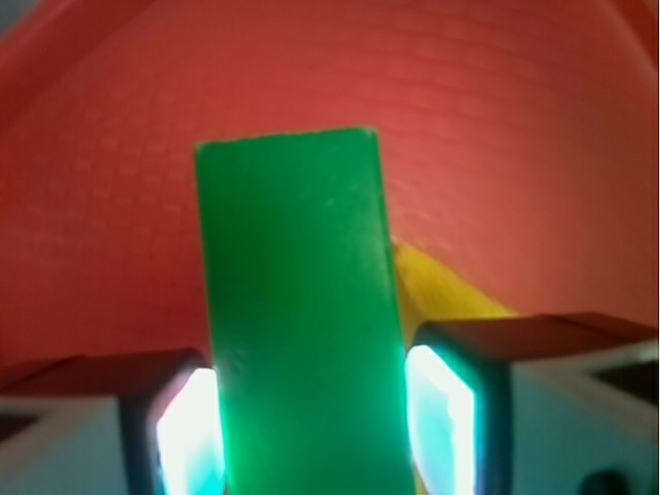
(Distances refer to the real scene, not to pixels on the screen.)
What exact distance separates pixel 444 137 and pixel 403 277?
4.5cm

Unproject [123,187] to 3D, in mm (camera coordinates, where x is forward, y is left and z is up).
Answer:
(104, 60, 20)

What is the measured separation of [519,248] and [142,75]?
0.423ft

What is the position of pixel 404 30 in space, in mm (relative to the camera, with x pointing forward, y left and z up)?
(100, -28, 68)

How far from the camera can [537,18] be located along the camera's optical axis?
99 mm

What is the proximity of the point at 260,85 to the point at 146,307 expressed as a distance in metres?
0.077

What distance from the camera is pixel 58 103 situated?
0.104m

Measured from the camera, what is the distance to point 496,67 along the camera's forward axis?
0.100 meters

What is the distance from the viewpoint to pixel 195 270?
4.10 inches

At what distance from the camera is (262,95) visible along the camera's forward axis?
10.2 cm

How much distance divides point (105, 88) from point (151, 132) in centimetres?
2.2

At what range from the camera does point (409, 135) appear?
10.1 cm

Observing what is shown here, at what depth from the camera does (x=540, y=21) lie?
0.099m

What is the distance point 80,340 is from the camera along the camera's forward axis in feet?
0.347

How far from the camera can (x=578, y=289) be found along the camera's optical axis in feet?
0.334

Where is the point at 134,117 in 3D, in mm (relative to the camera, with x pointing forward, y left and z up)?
(104, 56, 43)
